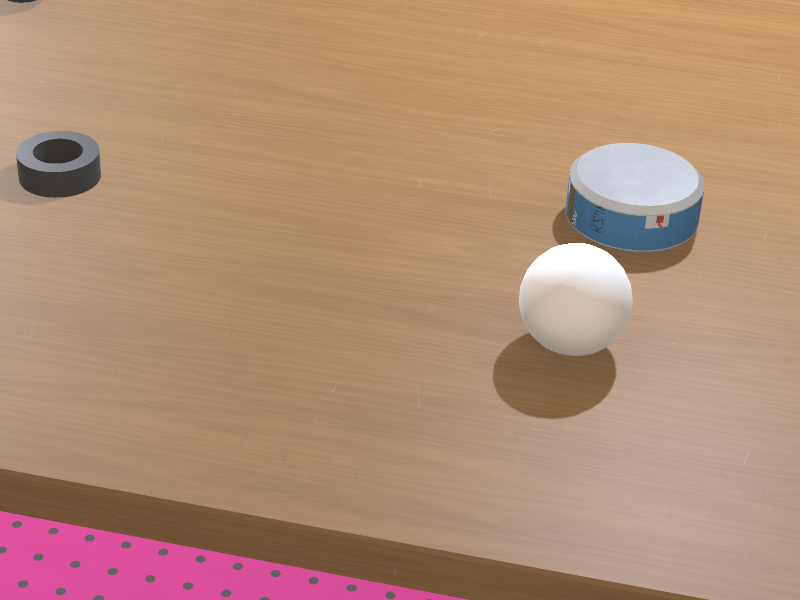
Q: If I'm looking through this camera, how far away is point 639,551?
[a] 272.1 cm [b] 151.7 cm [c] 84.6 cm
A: c
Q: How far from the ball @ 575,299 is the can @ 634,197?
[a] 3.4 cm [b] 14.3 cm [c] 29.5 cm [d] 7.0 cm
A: b
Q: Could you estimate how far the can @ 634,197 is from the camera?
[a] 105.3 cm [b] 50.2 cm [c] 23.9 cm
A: a
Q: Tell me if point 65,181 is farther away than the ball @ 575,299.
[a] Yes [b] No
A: a
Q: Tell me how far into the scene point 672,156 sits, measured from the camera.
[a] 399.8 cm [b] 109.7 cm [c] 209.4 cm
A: b
